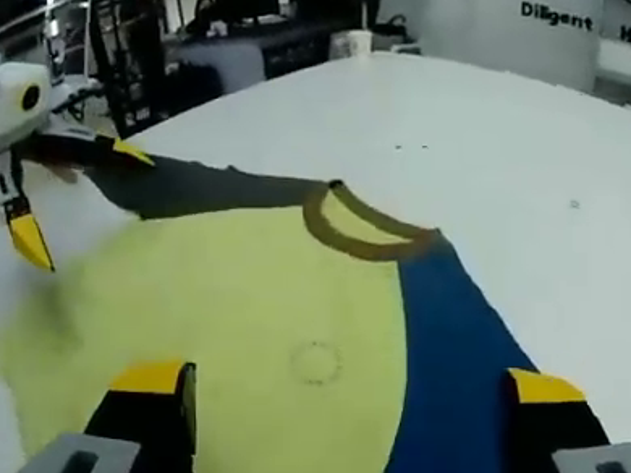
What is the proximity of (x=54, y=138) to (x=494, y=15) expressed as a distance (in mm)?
2626

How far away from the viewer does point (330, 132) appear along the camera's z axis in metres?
0.48

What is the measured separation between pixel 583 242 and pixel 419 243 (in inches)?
6.51

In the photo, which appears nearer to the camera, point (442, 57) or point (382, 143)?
point (382, 143)

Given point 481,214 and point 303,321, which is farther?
point 481,214

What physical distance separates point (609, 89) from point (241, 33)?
8.558 feet

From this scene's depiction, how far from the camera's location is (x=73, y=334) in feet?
0.76

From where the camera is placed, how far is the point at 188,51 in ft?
7.90

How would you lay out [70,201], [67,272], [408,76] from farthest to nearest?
[408,76] → [70,201] → [67,272]

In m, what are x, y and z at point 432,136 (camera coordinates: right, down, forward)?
(0.161, -0.136, 0.438)

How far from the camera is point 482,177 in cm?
34.9

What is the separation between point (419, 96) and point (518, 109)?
0.19 metres

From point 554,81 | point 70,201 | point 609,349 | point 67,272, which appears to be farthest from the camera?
point 554,81

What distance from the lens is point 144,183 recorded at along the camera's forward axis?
1.383ft

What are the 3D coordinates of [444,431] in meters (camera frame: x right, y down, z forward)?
(0.067, 0.108, 0.155)

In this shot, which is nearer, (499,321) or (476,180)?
(499,321)

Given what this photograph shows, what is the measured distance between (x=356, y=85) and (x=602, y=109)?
57.4cm

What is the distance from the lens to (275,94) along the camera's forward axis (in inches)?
26.43

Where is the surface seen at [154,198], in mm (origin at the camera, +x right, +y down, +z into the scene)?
(-198, -44, 385)

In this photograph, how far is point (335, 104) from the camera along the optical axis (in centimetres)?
57.7

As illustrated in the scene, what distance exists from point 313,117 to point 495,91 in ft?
1.31

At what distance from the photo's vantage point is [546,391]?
0.08 metres

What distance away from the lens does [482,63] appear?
208.3cm
